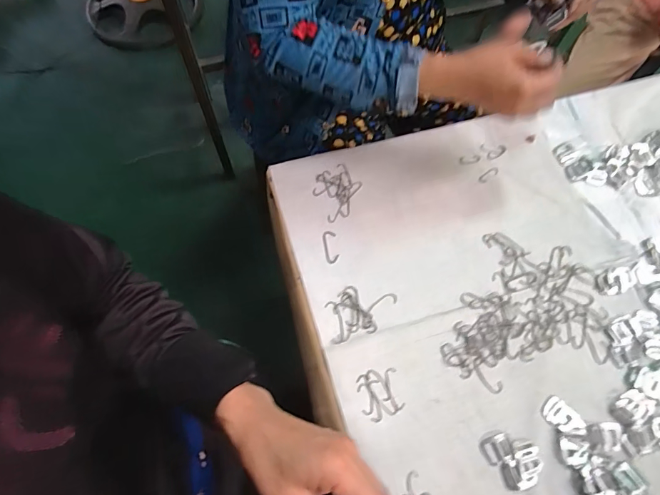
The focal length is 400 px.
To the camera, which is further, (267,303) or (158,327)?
(267,303)

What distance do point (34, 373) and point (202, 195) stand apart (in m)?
1.300

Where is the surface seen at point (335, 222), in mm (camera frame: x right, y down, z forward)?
(7, -32, 512)

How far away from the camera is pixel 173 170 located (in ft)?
4.959

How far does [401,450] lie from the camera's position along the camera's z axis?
1.359ft

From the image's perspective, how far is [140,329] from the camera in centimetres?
33.3

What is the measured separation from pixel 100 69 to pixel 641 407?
201.8cm

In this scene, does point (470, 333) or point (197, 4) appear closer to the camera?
point (470, 333)

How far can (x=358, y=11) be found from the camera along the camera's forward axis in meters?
0.537

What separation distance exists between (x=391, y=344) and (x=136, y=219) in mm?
1249

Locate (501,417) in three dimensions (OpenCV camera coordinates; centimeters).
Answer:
(18.6, 18.4, 43.0)

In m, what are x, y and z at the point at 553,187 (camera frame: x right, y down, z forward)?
(0.308, -0.083, 0.549)

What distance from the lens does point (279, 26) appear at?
16.71 inches

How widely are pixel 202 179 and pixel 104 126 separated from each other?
504 millimetres

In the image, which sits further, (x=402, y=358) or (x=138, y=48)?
(x=138, y=48)

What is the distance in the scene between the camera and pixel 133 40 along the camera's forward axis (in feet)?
5.813

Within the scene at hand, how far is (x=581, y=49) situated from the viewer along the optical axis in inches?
36.00

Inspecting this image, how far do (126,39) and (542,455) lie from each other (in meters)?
2.113

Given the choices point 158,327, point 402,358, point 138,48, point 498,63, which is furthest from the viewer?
point 138,48

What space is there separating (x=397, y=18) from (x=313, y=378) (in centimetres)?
49.8

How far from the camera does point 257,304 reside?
1041 mm

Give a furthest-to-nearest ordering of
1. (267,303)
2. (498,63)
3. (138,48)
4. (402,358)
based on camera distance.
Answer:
(138,48) → (267,303) → (402,358) → (498,63)

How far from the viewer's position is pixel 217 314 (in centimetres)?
102.7
